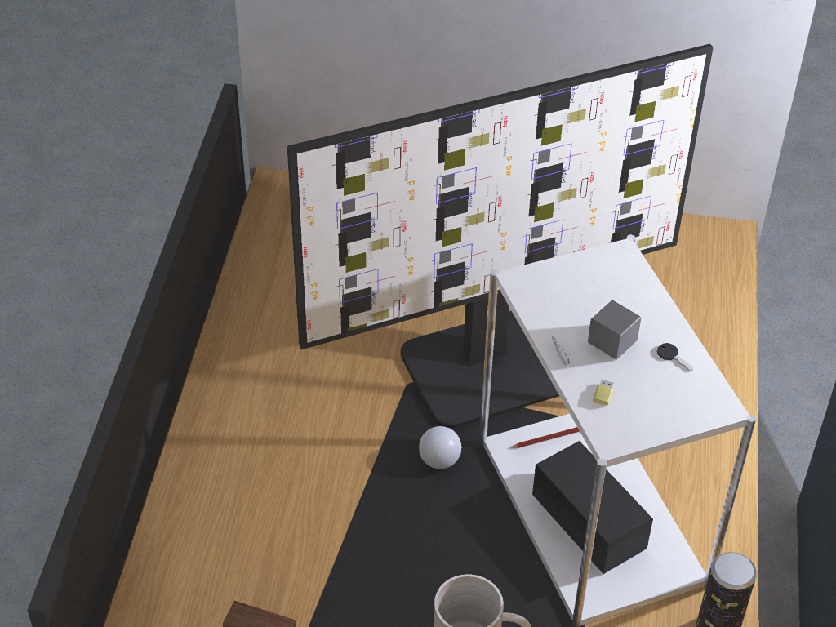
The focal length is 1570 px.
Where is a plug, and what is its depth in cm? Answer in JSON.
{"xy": [603, 393], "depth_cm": 175.1}
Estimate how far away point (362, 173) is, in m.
1.861
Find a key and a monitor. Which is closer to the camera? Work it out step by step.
Key: pixel (672, 354), depth ≈ 179.8 cm
Monitor: pixel (485, 211), depth ≈ 198.8 cm
Compare the depths: 179.8 < 198.8
Closer to the camera: key
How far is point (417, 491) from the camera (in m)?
2.072
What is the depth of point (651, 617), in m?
1.943
